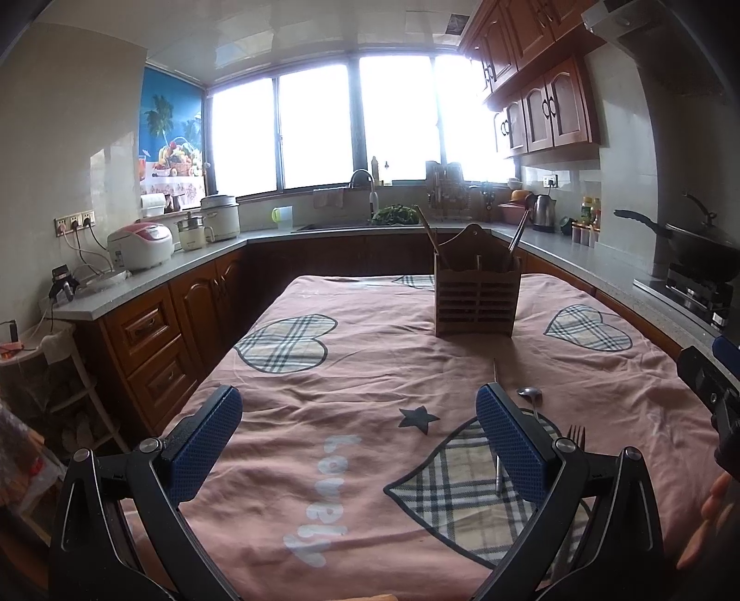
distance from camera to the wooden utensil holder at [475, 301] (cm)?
43.9 centimeters
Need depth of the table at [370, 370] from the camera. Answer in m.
0.387 meters
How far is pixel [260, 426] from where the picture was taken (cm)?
28.9 centimeters
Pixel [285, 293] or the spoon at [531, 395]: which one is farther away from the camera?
pixel [285, 293]
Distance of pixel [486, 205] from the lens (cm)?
171.4 centimeters
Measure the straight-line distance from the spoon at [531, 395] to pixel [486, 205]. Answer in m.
1.749 meters
